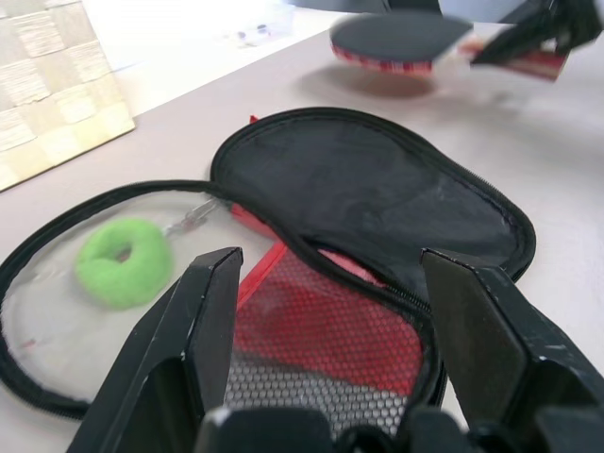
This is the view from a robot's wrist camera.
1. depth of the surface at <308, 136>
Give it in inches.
14.2in
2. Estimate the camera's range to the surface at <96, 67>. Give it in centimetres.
39.2cm
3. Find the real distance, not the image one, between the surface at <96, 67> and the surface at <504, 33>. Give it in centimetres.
41.3cm
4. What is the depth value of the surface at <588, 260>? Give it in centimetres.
23.6cm
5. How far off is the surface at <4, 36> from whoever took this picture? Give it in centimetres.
32.4cm
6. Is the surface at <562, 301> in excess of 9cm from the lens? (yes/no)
yes
